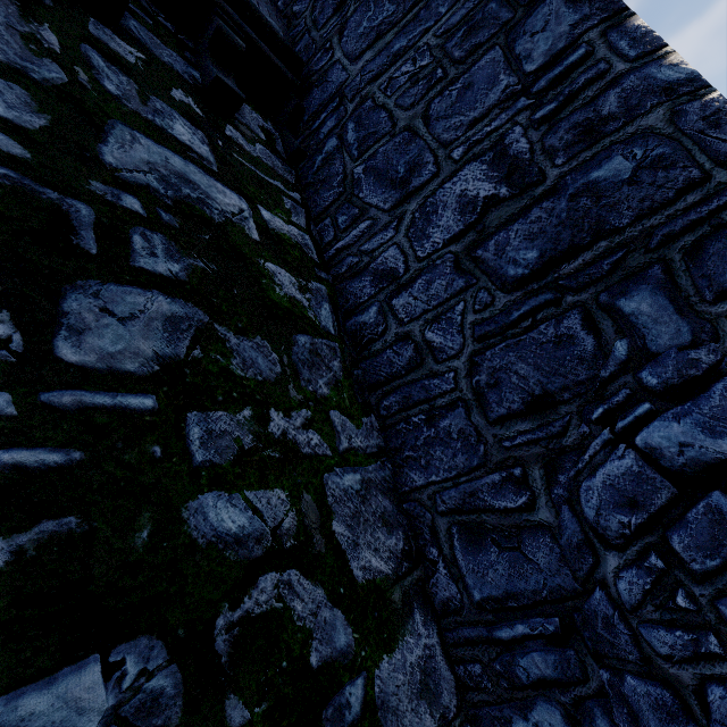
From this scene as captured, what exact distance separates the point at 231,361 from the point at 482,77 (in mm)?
3025

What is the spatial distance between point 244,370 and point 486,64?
123 inches

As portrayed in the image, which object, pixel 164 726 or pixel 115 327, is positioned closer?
pixel 164 726

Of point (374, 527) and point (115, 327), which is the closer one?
point (115, 327)

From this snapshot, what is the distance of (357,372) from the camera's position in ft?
10.4

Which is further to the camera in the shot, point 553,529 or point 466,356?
point 466,356

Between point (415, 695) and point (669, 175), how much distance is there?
3339 millimetres

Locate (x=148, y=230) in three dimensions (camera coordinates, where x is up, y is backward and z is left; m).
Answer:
(0.75, -2.05, 1.21)

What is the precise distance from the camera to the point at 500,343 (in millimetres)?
2562

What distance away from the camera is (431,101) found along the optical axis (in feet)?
10.6

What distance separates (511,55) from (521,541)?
3.58 meters

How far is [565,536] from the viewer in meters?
2.15

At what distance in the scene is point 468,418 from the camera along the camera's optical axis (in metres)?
2.61

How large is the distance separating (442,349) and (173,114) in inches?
107

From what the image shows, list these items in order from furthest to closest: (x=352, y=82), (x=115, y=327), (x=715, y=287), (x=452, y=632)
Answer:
(x=352, y=82)
(x=452, y=632)
(x=715, y=287)
(x=115, y=327)

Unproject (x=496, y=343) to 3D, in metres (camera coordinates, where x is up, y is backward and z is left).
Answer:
(0.14, -2.58, -0.95)

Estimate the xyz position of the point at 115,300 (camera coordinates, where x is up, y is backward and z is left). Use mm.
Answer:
(295, -1703, 1163)

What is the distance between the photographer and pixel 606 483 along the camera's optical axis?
1994mm

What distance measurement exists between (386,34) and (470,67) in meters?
1.25

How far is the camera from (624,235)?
7.31 ft

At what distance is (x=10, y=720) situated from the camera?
0.95m

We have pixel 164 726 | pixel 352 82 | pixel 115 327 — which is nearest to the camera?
pixel 164 726

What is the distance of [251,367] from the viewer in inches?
86.6
